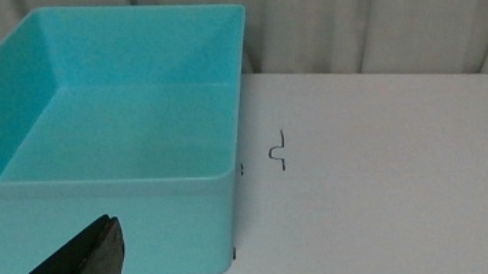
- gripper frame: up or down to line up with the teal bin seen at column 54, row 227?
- You'd move down.
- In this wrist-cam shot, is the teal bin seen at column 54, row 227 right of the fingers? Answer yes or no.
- No
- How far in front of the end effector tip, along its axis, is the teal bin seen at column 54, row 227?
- Something like 21 cm.
